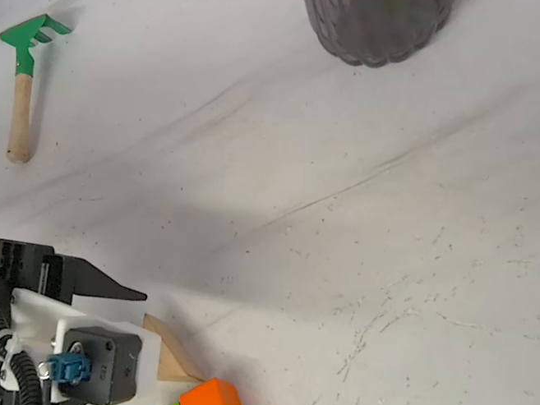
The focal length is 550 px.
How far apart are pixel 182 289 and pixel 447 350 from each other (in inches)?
7.45

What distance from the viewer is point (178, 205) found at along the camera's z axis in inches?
17.69

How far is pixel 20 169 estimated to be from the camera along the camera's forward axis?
549 mm

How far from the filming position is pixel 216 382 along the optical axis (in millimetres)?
347

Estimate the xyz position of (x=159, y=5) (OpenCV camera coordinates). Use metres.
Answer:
(-0.116, -0.185, 0.556)

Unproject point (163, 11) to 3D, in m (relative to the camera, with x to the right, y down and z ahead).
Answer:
(-0.111, -0.177, 0.550)

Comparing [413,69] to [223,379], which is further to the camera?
[413,69]

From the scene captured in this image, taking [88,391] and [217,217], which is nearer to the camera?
[88,391]

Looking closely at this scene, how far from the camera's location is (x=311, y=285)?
381mm

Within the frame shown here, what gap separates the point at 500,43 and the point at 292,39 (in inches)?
6.09

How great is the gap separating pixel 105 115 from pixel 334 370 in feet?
1.048

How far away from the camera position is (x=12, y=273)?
0.321m

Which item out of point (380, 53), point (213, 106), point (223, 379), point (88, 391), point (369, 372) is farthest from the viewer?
point (213, 106)

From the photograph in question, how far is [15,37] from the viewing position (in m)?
0.571

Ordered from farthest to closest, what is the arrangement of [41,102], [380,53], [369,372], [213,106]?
[41,102]
[213,106]
[380,53]
[369,372]

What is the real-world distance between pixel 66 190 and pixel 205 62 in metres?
0.173

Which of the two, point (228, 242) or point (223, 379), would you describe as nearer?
point (223, 379)

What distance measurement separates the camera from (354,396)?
34.3 cm

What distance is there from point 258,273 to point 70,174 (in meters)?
0.231

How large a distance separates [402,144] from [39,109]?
1.264 ft

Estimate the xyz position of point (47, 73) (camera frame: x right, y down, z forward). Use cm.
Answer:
(-25.1, -13.4, 59.2)

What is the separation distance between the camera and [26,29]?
567 mm

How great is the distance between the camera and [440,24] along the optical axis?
16.02 inches
